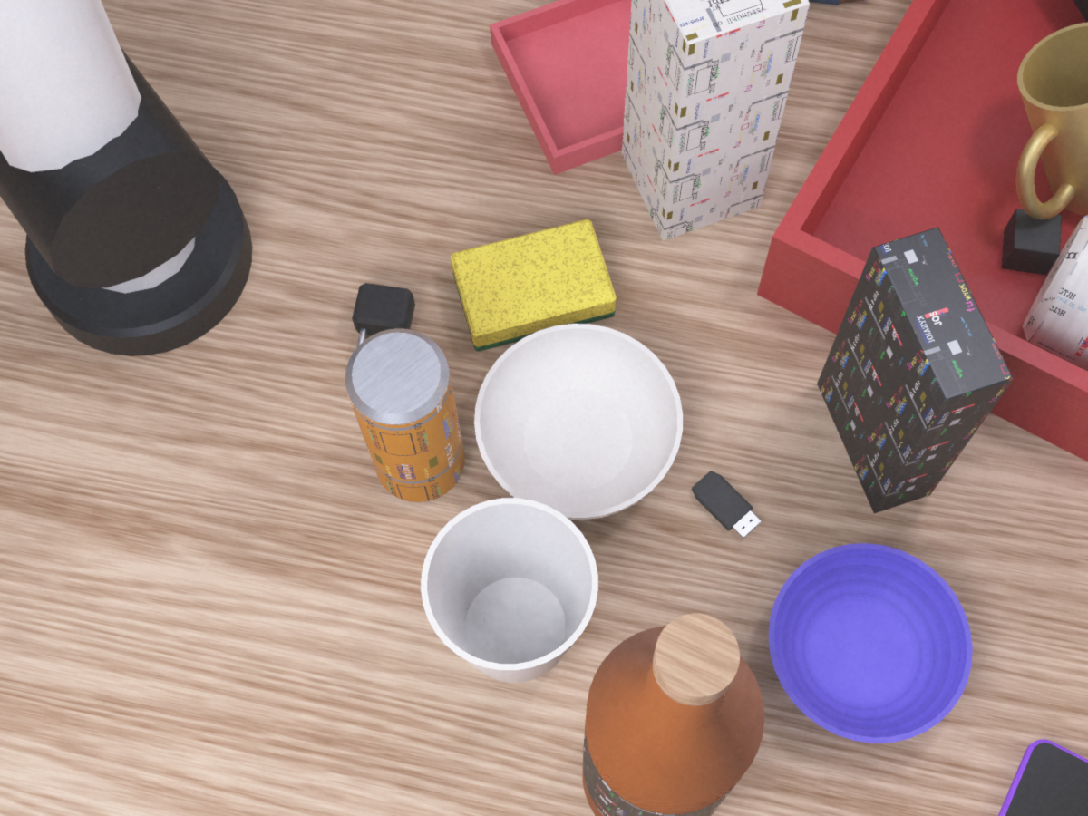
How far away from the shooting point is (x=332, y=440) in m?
0.879

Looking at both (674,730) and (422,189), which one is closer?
(674,730)

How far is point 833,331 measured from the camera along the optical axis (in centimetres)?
89.8

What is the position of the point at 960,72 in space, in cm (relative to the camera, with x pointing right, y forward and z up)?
(27.2, 96.5, 21.8)

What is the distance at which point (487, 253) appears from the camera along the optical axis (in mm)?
896

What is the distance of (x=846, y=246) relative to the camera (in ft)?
3.016

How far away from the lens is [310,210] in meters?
0.937

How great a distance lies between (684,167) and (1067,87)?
0.251 metres

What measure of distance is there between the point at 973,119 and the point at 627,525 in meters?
0.354

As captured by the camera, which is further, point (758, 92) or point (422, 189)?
point (422, 189)

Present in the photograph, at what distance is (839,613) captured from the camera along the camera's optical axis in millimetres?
832

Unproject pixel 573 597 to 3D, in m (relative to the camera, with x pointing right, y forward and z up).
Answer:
(0.016, 0.801, -0.103)

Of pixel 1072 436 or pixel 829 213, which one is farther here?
pixel 829 213

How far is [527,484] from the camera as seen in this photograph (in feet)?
2.804

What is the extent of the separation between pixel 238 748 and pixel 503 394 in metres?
0.249

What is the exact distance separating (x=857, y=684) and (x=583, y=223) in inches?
12.42

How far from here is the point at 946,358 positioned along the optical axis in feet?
2.307
